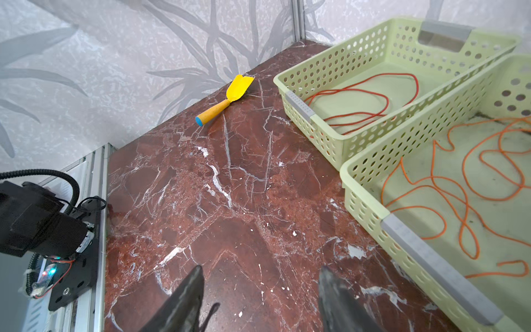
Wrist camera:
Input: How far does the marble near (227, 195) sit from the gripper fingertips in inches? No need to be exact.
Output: 10
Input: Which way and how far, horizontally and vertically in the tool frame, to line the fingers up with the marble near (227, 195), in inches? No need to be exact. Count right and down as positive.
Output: (-2, 4)
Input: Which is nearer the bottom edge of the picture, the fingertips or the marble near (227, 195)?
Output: the fingertips
